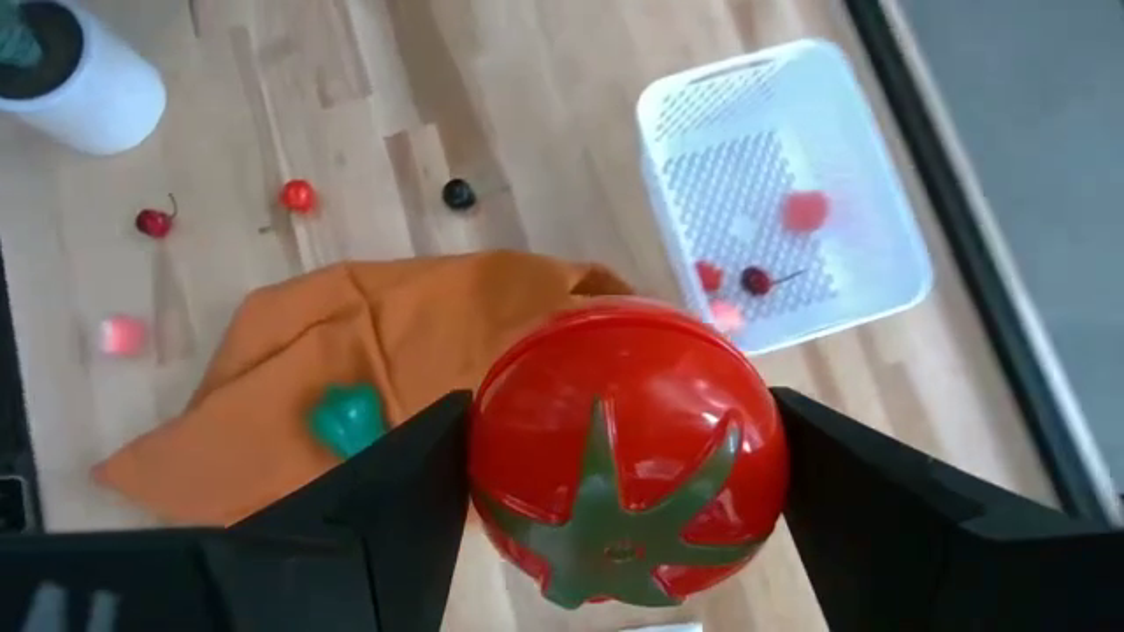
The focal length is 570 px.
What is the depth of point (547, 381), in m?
0.085
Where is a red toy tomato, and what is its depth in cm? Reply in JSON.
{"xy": [629, 453], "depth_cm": 8.1}
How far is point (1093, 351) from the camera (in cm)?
129.5
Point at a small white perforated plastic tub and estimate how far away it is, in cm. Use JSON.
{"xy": [759, 129], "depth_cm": 45.9}
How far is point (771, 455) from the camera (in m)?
0.087
